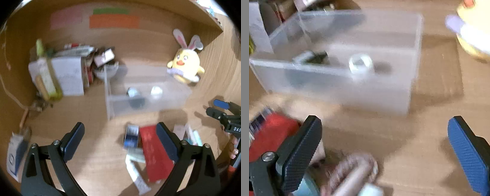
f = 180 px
Query: Tell me how far into the scene the spot at column 385, row 8 sits, measured from the camera. [cm] A rough figure will do. Use a full sentence.
Result: From where the picture was taken, the spot at column 385, row 8 is about 40 cm away.
Query: Which is closer to the camera if you compare the pink tube seen at column 345, row 192 and the white tape roll seen at column 361, row 64? Use a full sentence.
Result: Of the pink tube seen at column 345, row 192 and the white tape roll seen at column 361, row 64, the one in front from the camera's view is the pink tube.
Query: Estimate the distance that separates the spot at column 382, row 163 and the red packet seen at column 271, row 135. [cm] A rough figure will do. Use a full sentence.
Result: A straight line from the spot at column 382, row 163 to the red packet seen at column 271, row 135 would be 14 cm long.
